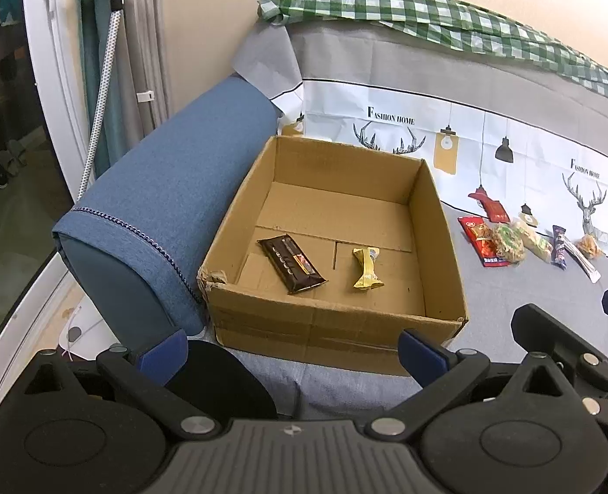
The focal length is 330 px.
The spot at (202, 63) is how far from the camera?
92.1 cm
What distance is the spot at (98, 20) from the camera at?
55.9 cm
From the spot at (549, 163), how far is the spot at (98, 20)?
125.0 cm
Roughly how far is the spot at (276, 364) from the spot at (403, 390) in the actual scene?
16.6 cm
